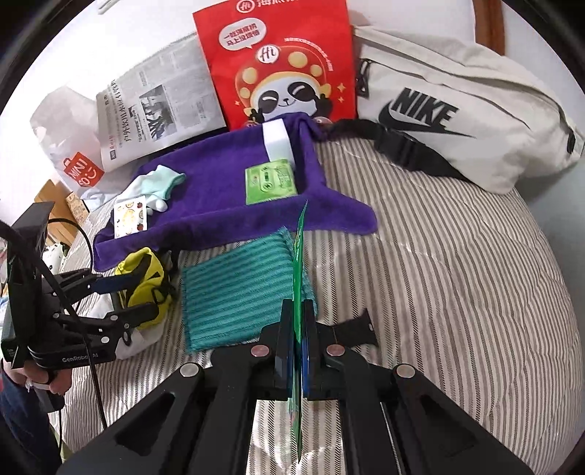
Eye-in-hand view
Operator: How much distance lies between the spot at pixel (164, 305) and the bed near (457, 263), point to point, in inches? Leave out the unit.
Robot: 11.4
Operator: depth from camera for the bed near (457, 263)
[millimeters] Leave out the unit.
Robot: 176
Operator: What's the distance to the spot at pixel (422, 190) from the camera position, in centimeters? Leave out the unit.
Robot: 23.8
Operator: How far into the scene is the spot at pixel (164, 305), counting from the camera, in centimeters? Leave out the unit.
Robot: 19.0
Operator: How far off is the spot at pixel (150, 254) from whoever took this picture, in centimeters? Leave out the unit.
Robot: 22.0
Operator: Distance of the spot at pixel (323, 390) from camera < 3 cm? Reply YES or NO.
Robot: NO.
